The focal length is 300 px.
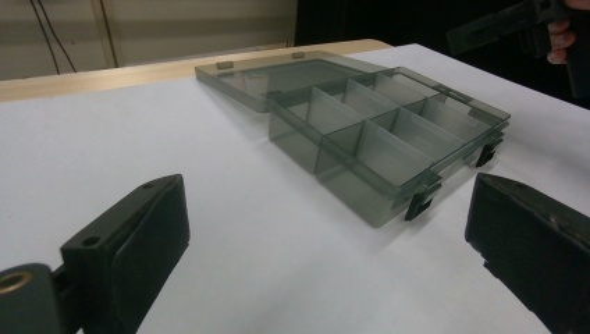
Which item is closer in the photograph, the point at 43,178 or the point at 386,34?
the point at 43,178

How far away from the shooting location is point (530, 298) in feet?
0.24

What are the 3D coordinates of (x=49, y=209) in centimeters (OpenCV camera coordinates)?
(-14.9, 2.6, 18.1)

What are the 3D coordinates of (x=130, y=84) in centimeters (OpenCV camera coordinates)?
(-19.8, -10.0, 36.0)

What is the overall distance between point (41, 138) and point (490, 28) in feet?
1.33

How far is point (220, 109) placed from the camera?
0.981 feet

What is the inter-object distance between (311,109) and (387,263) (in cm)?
15.2

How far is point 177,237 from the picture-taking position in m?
0.09

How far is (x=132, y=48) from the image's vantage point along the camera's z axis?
4.309 feet

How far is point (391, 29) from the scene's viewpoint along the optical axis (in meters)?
1.25

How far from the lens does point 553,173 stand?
0.30 m

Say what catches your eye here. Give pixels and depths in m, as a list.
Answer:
- box [388,139]: 0.228 m

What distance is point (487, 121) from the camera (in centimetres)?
29.0

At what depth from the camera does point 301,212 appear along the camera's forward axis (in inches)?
8.23

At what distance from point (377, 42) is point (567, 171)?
0.45m

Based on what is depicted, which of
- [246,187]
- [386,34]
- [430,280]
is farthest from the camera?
[386,34]

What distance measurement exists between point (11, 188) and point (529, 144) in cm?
46.9

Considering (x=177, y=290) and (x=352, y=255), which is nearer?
(x=177, y=290)
